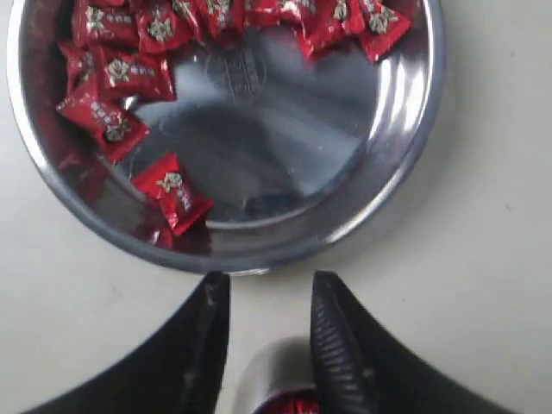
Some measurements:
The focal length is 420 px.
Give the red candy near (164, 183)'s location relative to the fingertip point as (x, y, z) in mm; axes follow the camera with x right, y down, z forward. [-63, -36, 125]
